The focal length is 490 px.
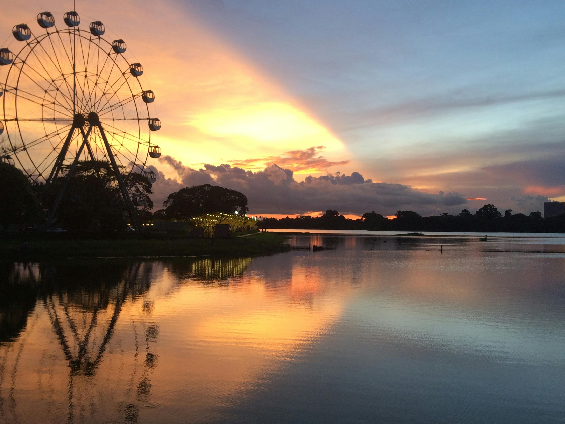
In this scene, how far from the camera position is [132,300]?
16.6 m

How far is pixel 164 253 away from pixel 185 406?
3498cm

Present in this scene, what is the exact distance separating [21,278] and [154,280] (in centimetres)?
594

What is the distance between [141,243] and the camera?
43259 mm

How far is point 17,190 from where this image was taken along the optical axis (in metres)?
33.0

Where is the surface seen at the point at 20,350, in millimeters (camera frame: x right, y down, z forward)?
(-5242, 2774, 9671)

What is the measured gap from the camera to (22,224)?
131 feet

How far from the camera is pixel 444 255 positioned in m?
52.9

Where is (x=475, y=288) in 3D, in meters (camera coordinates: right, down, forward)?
(9.20, 3.66, 23.49)

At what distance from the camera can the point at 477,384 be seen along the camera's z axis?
8526 mm

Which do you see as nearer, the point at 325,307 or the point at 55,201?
the point at 325,307

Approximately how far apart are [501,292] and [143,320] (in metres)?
16.2

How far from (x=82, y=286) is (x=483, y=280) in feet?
68.0

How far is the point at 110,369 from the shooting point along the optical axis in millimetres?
8581

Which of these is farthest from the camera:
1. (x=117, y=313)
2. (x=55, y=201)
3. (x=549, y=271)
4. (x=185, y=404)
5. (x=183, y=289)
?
(x=55, y=201)

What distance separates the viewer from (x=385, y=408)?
7200mm

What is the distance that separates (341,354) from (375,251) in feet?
170

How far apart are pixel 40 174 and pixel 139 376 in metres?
35.9

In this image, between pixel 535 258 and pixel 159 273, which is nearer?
pixel 159 273

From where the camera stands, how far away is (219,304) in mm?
16807

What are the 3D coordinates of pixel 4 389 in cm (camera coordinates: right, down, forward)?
(-424, 271, 735)

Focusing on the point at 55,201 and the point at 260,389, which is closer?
the point at 260,389

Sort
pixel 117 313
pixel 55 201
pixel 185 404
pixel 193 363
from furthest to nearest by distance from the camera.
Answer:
pixel 55 201 → pixel 117 313 → pixel 193 363 → pixel 185 404
